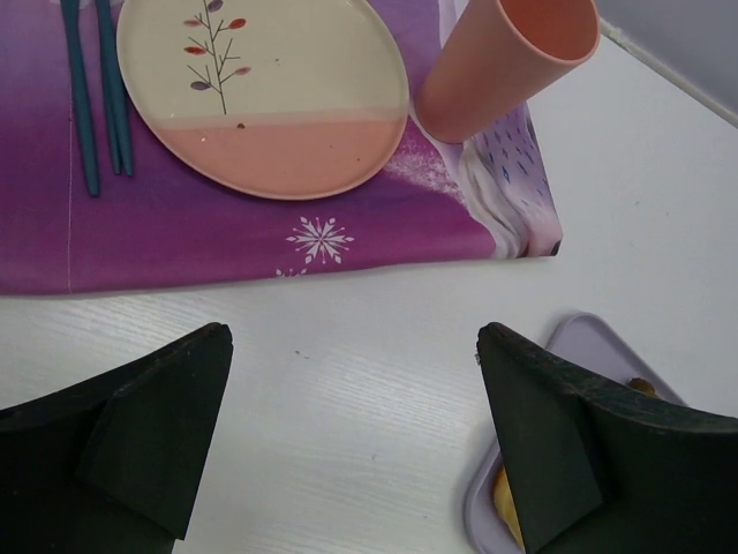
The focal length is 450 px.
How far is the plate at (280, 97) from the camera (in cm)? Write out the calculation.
Physical span ~ 20.2 cm
Edge pixels: (132, 99), (408, 99)
Apparent span = 408 - 132 = 276 px
Depth = focal length * physical span / apparent span = 450 * 20.2 / 276 = 32.9 cm
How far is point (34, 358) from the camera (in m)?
0.243
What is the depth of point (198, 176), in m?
0.294
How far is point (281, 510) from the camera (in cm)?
27.5
